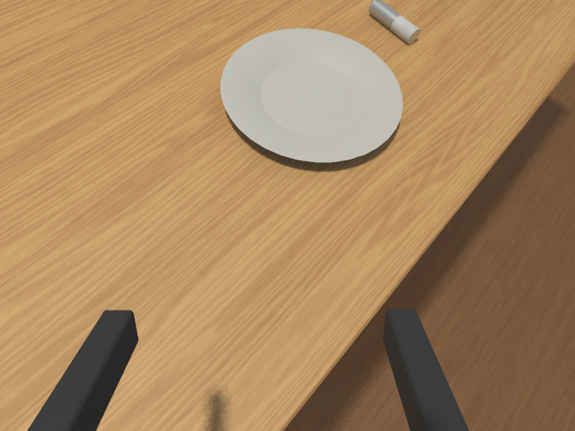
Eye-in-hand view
The plate at (311, 95) lies at a distance from the battery at (394, 21) of about 14.9 cm.
The estimated depth of pixel (520, 387) from the camera is 98.0 cm.
The z-distance from the camera to the battery at (394, 21) is 48.5 cm.
From the viewpoint of this photo, pixel (355, 13) is 50.9 cm away.
The camera sees pixel (308, 389) at a depth of 29.6 cm.
